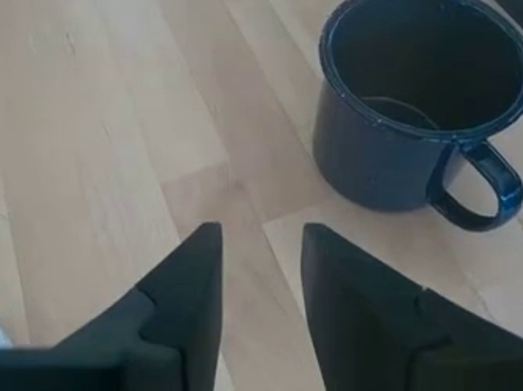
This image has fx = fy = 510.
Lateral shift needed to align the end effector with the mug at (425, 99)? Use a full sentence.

Centering the tool tip on the mug at (425, 99) calls for a sideways translation of 12.0 cm to the right.

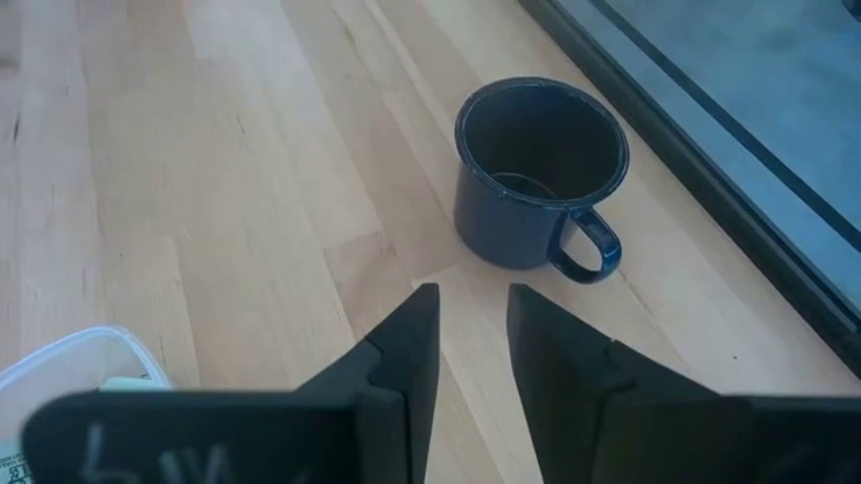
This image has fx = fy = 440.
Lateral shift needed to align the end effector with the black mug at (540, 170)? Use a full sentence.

Centering the tool tip on the black mug at (540, 170) calls for a sideways translation of 7.0 cm to the right.

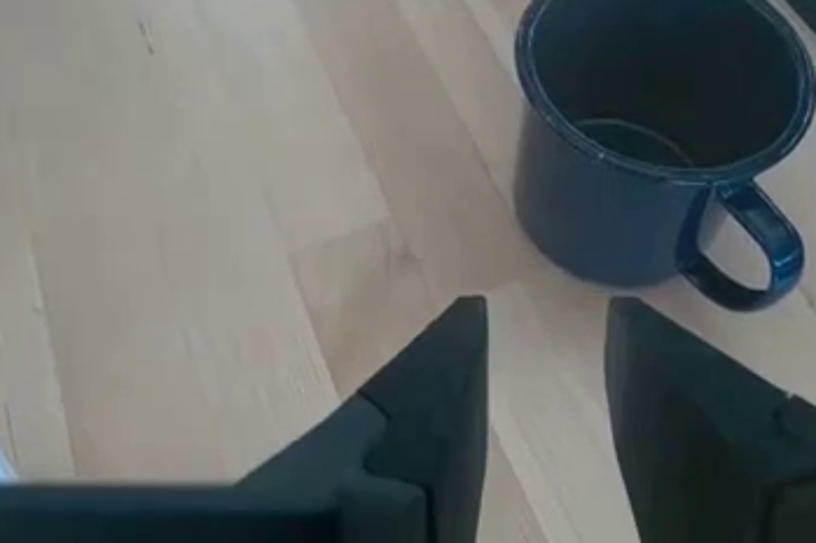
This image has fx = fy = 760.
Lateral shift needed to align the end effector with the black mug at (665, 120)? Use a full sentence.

Centering the tool tip on the black mug at (665, 120) calls for a sideways translation of 7.2 cm to the right.

